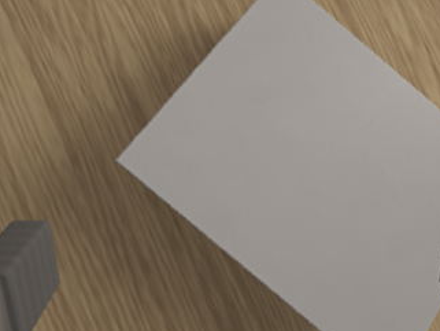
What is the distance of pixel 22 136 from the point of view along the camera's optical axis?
0.24 metres

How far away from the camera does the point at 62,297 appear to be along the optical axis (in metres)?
0.25

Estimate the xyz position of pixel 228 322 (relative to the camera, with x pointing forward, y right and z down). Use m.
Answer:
(0.267, 0.005, 0.105)

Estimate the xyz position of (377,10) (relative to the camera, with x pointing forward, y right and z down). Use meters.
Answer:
(0.287, 0.134, -0.132)

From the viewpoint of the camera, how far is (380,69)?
207 mm

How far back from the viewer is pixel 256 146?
19.4cm

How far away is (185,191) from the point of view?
188 mm

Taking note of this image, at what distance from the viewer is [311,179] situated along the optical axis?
0.20 metres

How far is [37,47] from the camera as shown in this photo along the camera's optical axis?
24.2 cm

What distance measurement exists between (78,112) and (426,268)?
0.24m

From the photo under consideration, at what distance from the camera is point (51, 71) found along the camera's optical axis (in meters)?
0.24

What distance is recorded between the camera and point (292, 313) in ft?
0.90

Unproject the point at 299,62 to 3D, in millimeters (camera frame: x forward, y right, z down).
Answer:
(198, 45, -60)
